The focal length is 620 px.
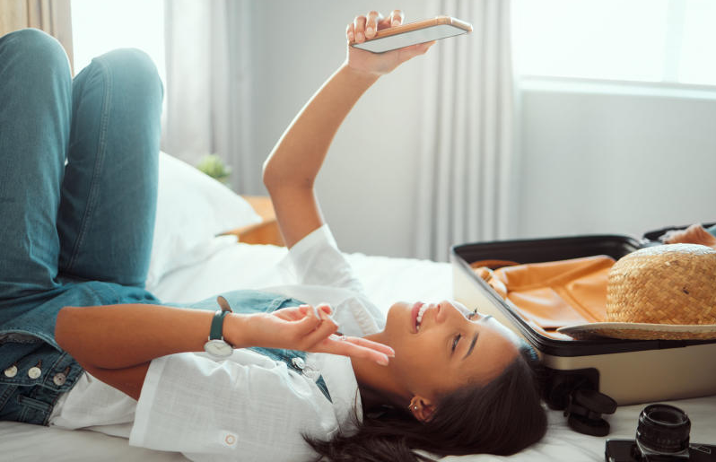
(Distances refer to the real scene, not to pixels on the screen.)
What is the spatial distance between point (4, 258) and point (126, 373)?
1.07 ft

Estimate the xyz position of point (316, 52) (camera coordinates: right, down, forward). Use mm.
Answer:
(-194, -829, 2887)

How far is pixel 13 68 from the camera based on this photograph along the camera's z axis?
1.07 meters

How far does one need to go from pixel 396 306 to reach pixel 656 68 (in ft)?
6.59

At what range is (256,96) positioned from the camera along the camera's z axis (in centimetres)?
302

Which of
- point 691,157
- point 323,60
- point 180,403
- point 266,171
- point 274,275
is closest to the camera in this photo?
point 180,403

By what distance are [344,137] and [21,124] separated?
6.47 feet

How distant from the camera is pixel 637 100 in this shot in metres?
2.48

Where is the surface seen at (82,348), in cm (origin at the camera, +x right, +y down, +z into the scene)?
(-36, 16, 81)

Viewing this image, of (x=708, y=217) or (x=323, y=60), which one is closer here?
(x=708, y=217)

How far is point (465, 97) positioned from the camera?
268 centimetres

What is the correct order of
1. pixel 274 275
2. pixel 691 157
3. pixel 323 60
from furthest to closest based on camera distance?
pixel 323 60
pixel 691 157
pixel 274 275

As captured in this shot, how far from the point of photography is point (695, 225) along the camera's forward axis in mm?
1416

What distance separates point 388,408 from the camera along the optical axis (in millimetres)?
1028

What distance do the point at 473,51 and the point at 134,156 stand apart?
1.81 meters

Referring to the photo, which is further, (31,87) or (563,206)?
(563,206)

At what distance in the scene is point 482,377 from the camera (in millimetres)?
927

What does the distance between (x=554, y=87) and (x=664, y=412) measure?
81.9 inches

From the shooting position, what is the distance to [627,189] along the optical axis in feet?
8.38

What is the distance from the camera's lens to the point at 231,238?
1.91 metres

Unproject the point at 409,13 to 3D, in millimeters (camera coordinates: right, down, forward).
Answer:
(229, -961, 2755)

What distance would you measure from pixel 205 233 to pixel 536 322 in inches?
37.0

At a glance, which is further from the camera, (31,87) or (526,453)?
(31,87)
